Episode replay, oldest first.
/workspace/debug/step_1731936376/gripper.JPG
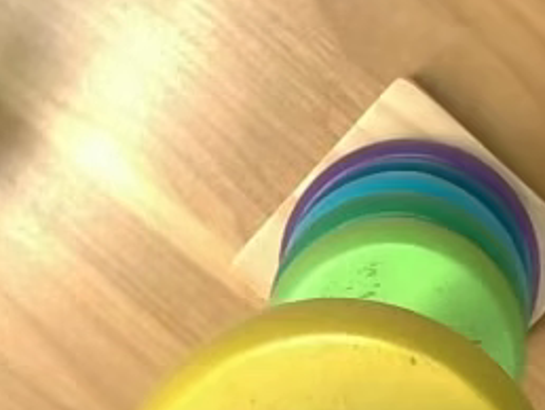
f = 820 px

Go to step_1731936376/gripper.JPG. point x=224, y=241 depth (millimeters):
289
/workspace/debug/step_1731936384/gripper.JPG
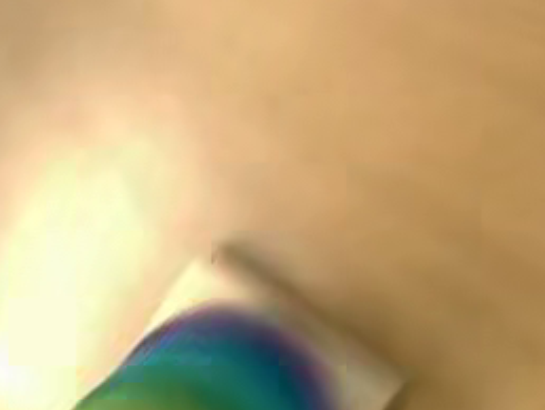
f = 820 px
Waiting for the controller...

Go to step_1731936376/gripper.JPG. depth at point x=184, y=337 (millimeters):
297
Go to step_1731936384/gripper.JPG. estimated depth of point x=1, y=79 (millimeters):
325
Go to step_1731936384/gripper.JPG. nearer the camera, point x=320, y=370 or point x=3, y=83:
point x=320, y=370
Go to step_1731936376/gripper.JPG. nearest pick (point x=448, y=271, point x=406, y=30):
point x=448, y=271
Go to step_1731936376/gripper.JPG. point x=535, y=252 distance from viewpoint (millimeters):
237
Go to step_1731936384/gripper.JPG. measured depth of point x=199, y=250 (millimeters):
310
